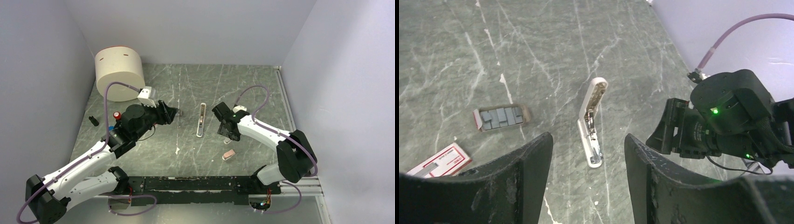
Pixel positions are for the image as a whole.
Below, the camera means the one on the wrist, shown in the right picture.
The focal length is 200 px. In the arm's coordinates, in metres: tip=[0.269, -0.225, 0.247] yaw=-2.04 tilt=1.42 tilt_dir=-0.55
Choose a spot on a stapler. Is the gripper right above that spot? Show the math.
Stapler: pixel (591, 122)
Going straight down, the gripper lands at: (530, 186)
Error right in the image ≈ 0.091 m
Error up in the image ≈ 0.121 m
Image right, in the arm's axes = (cos(yaw), sin(yaw)) = (cos(-2.04), sin(-2.04)) = (-0.452, -0.892)
Image up, in the arm's axes = (-sin(yaw), cos(yaw)) = (0.892, -0.452)
Move = error right * image right + error up * image up = 0.091 * (-0.452, -0.892) + 0.121 * (0.892, -0.452) = (0.067, -0.136) m
Goal = tip + move = (0.269, -0.225) + (0.067, -0.136) = (0.336, -0.361) m
Distance to move = sqrt(0.067^2 + (-0.136)^2) = 0.152 m
Lined up (within 0.02 m)? 0.152 >= 0.02, so no
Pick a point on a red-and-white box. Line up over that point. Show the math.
Red-and-white box: pixel (440, 161)
Going straight down, the gripper lands at: (530, 186)
Error right in the image ≈ -0.134 m
Error up in the image ≈ 0.021 m
Image right, in the arm's axes = (cos(yaw), sin(yaw)) = (cos(-2.04), sin(-2.04)) = (-0.452, -0.892)
Image up, in the arm's axes = (-sin(yaw), cos(yaw)) = (0.892, -0.452)
Move = error right * image right + error up * image up = -0.134 * (-0.452, -0.892) + 0.021 * (0.892, -0.452) = (0.079, 0.110) m
Goal = tip + move = (0.269, -0.225) + (0.079, 0.110) = (0.348, -0.115) m
Distance to move = sqrt(0.079^2 + 0.110^2) = 0.135 m
Lined up before moving (within 0.02 m)? 0.135 >= 0.02, so no
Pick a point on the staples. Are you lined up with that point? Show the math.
Staples: pixel (498, 117)
Going straight down, the gripper lands at: (530, 186)
Error right in the image ≈ -0.076 m
Error up in the image ≈ 0.110 m
Image right, in the arm's axes = (cos(yaw), sin(yaw)) = (cos(-2.04), sin(-2.04)) = (-0.452, -0.892)
Image up, in the arm's axes = (-sin(yaw), cos(yaw)) = (0.892, -0.452)
Move = error right * image right + error up * image up = -0.076 * (-0.452, -0.892) + 0.110 * (0.892, -0.452) = (0.132, 0.018) m
Goal = tip + move = (0.269, -0.225) + (0.132, 0.018) = (0.401, -0.207) m
Distance to move = sqrt(0.132^2 + 0.018^2) = 0.133 m
Lined up (within 0.02 m)? 0.133 >= 0.02, so no
